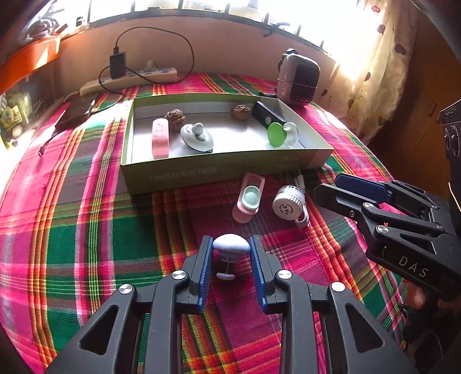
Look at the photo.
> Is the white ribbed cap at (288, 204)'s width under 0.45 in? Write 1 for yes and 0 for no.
0
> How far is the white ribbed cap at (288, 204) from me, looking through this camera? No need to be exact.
14 cm, roughly.
